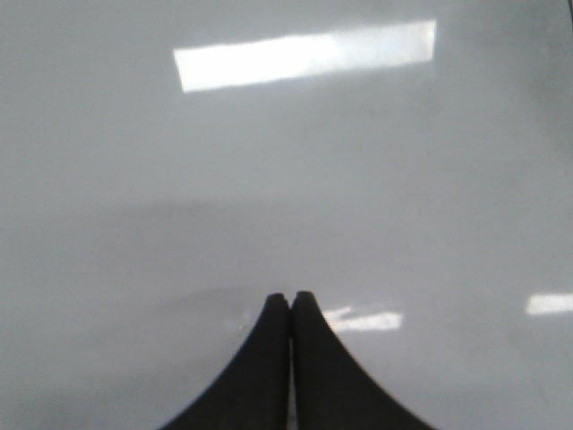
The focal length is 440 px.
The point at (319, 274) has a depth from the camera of 0.16 m.
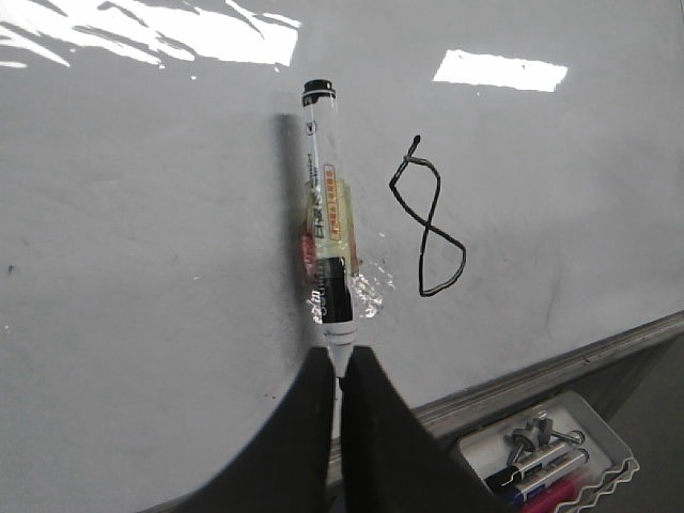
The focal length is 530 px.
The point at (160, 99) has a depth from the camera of 0.22 m.
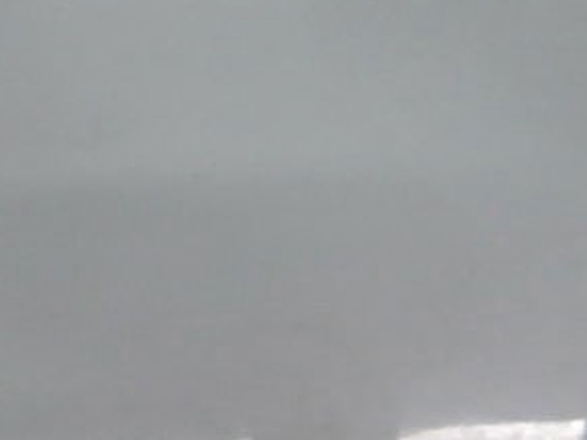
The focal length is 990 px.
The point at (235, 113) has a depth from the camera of 0.16 m.
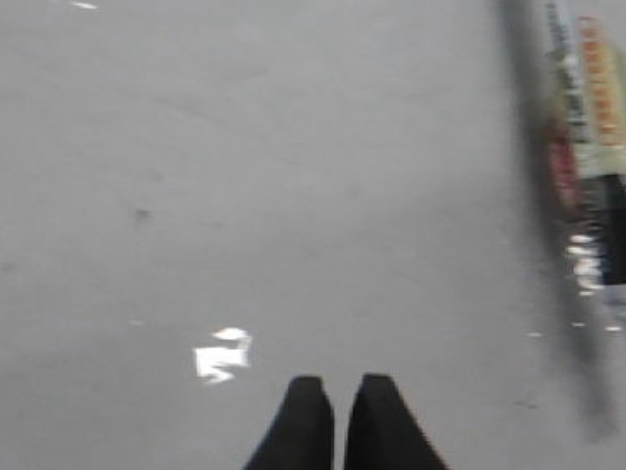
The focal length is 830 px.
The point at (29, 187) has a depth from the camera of 0.20 m.
